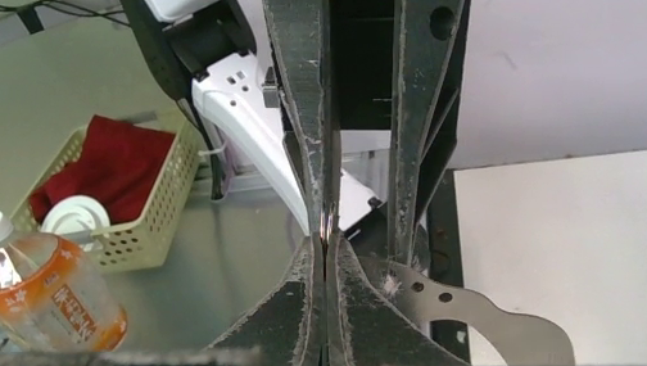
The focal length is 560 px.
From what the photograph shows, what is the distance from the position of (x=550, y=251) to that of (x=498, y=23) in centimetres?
27.9

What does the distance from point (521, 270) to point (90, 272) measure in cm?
45.2

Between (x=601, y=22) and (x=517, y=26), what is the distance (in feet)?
0.314

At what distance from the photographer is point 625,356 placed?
1.577ft

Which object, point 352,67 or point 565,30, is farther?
point 565,30

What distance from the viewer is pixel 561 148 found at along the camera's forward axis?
76.8cm

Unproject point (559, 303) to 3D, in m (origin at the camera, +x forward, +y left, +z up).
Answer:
(0.539, -0.232, -0.119)

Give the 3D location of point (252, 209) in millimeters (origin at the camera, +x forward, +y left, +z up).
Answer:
(769, 98, -37)

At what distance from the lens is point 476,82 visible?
72.2 cm

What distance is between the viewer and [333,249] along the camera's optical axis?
132 mm

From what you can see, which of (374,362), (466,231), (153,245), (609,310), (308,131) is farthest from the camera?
(153,245)

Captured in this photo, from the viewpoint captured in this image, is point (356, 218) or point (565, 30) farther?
point (565, 30)

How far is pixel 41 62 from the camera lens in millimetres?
940

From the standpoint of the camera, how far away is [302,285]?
107mm

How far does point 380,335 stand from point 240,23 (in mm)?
474

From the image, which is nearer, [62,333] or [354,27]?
[354,27]

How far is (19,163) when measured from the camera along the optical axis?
108.6cm

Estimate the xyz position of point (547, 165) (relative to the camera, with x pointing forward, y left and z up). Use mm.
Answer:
(702, -286, 23)

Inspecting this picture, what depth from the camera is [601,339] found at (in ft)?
1.633

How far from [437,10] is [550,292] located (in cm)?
46.5

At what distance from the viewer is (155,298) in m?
0.674

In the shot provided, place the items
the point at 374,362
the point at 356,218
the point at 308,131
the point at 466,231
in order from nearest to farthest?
the point at 374,362, the point at 308,131, the point at 356,218, the point at 466,231

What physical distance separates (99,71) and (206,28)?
47.6 centimetres
